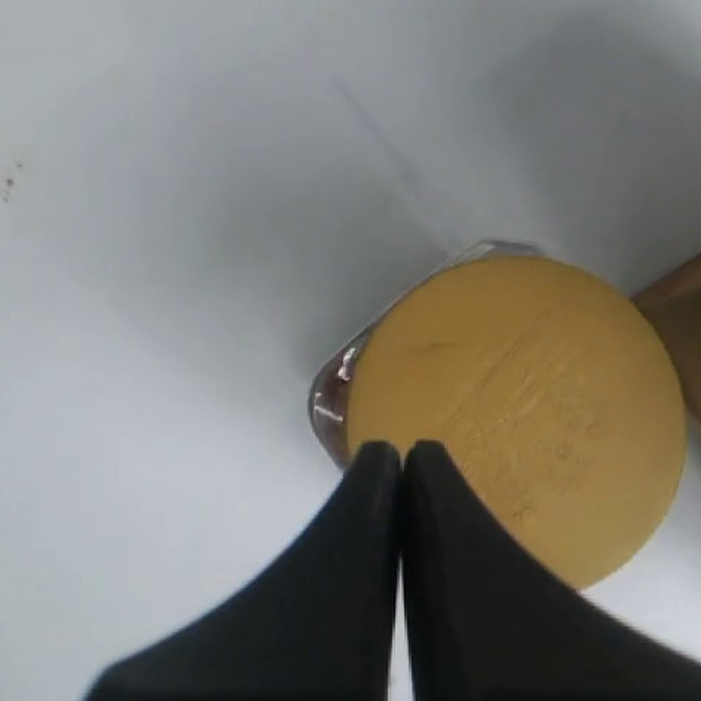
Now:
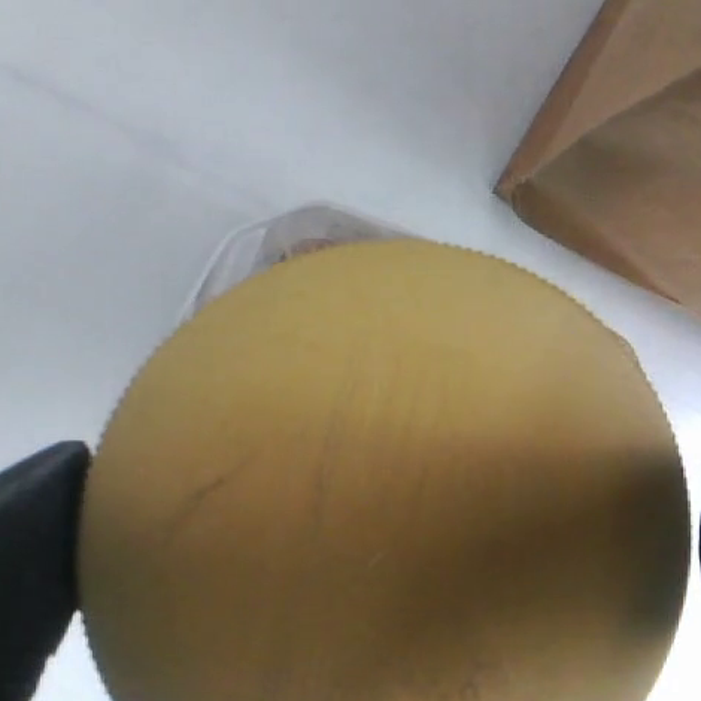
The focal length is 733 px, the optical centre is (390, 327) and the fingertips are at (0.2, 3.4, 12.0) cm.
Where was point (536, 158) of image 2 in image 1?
[659, 296]
